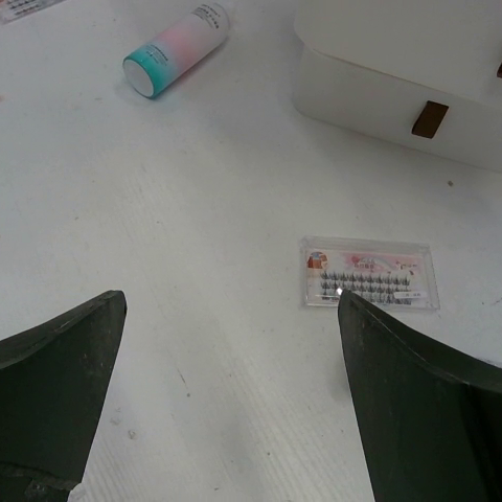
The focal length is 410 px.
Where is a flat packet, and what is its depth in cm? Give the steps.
Pixel: (367, 274)
Edges: (301, 270), (434, 277)
Size in pixels = sqrt((434 - 301)**2 + (277 - 270)**2) = 133 px
Actual size ~ 12.2 cm
Depth = focal length * actual size / size in pixels = 410 * 12.2 / 133 = 37.6 cm
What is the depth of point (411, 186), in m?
0.41
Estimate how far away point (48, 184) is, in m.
0.38
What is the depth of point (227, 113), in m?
0.43
